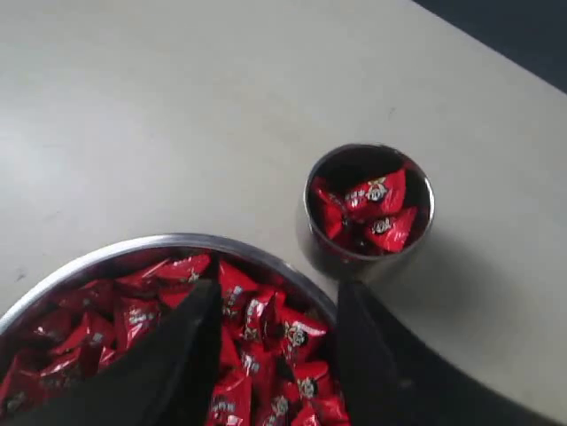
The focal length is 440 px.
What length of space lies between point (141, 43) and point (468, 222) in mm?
288

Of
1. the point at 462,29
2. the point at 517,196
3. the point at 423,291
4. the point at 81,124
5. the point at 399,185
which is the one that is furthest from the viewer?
the point at 462,29

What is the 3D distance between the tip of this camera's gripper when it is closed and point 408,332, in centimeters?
4.1

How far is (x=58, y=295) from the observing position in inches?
9.67

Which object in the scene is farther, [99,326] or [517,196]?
[517,196]

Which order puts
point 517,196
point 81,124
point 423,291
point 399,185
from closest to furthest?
point 399,185
point 423,291
point 517,196
point 81,124

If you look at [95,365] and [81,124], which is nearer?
[95,365]

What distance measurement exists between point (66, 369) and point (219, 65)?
238mm

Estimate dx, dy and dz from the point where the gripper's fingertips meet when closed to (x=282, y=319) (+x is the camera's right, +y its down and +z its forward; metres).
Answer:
(0.001, 0.042, 0.137)

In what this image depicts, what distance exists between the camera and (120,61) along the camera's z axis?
356 mm

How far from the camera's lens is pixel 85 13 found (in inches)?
14.88

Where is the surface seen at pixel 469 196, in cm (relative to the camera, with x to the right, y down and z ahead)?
(12.9, 0.1, 30.2)

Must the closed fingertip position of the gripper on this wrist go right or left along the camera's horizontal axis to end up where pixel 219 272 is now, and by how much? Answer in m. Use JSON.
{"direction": "left", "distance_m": 0.038}

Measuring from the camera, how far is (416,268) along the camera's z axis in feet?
0.931

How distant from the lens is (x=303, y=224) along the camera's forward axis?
0.241 m

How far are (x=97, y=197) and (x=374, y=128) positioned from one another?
8.11 inches

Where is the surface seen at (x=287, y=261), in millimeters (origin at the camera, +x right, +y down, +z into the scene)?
(3, 44, 288)

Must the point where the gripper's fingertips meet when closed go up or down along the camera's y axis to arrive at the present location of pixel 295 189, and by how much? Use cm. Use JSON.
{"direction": "up", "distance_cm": 3.6}

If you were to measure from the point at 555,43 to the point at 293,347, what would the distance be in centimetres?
31.5

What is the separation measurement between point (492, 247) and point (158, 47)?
294mm

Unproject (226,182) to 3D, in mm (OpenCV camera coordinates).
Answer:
(-40, -9, 311)

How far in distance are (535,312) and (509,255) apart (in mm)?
37

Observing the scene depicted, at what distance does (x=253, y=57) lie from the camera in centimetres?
35.4

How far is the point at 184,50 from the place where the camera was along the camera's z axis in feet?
1.176

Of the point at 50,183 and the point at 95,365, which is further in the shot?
the point at 50,183

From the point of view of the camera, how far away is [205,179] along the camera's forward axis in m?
0.313

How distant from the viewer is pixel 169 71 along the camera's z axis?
0.351 metres
